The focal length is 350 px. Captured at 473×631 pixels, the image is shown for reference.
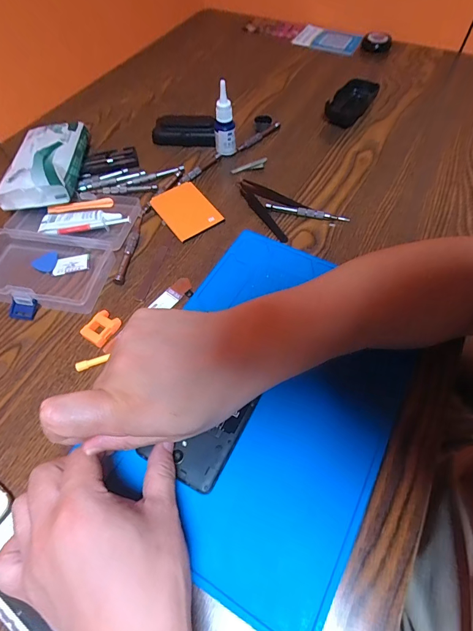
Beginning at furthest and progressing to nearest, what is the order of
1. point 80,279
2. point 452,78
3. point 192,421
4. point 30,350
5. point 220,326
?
point 452,78 → point 80,279 → point 30,350 → point 220,326 → point 192,421

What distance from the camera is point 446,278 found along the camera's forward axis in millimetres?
264

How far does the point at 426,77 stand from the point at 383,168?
11.06 inches

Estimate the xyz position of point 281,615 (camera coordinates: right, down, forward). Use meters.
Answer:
(0.031, 0.206, 0.238)

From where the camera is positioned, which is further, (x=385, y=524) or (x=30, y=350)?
(x=30, y=350)

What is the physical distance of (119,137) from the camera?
21.50 inches

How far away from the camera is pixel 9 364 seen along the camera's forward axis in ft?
1.127

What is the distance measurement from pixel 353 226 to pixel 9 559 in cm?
44.9

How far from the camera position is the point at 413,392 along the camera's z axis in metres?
0.308

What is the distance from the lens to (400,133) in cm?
54.1

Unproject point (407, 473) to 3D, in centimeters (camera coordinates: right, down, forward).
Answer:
(14.0, 12.9, 28.4)

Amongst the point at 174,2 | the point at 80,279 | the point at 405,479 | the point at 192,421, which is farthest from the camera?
the point at 174,2

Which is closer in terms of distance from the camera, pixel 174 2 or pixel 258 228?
pixel 258 228

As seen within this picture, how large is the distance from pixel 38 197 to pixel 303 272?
341 mm

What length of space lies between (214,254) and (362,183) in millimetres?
236

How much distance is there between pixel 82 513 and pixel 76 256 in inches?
11.74

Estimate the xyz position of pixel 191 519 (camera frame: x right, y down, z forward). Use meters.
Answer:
(-0.035, 0.157, 0.268)

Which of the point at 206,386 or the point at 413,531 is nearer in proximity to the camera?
the point at 206,386

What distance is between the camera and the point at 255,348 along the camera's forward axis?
22.1 centimetres

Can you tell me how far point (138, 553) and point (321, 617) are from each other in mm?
140

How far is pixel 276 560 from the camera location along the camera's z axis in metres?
0.257

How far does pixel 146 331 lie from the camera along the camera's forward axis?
21.8cm

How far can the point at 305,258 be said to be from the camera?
408mm
